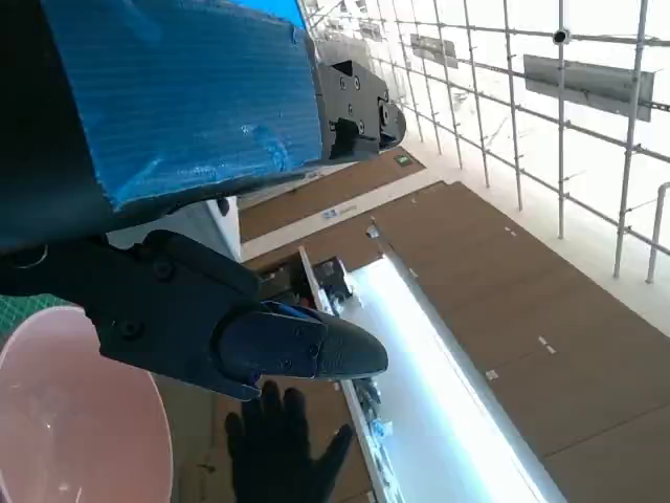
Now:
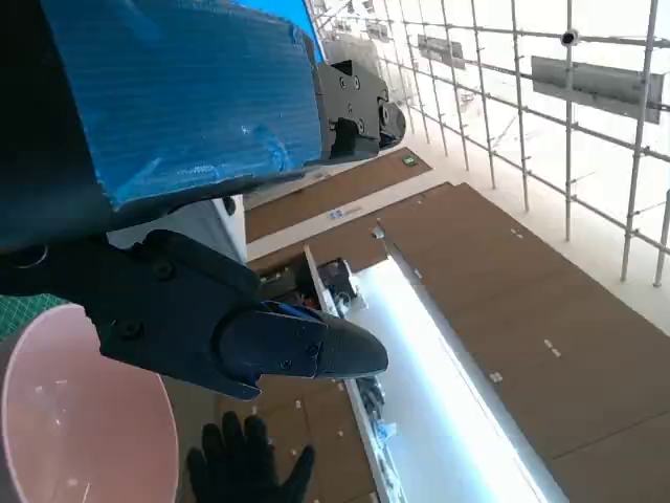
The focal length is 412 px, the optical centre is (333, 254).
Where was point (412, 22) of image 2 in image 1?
[405, 21]
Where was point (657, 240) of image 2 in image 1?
[650, 237]
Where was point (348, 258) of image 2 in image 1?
[342, 257]
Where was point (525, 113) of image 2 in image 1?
[517, 112]
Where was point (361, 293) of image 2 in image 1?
[356, 293]
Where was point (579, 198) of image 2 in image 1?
[572, 196]
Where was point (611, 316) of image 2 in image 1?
[605, 313]
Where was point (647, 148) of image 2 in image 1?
[638, 145]
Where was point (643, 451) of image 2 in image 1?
[637, 446]
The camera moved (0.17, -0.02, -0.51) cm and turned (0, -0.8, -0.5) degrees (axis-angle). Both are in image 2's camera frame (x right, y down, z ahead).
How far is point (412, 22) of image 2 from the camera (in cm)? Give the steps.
Same point in image 1: (405, 21)
Lens distortion: small
Without the rotation = (405, 21) rotated by (0, 0.8, 0.5) degrees = (413, 21)
Parallax in x = 413 − 412 = 1 px, too small to triangulate
Depth by eye ≈ 393.1 cm
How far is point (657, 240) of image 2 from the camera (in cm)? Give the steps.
Same point in image 1: (650, 237)
Lens distortion: small
Without the rotation = (650, 237) rotated by (0, 0.8, 0.5) degrees = (659, 240)
Parallax in x = 659 − 657 = 2 px, too small to triangulate
Depth by eye ≈ 236.6 cm
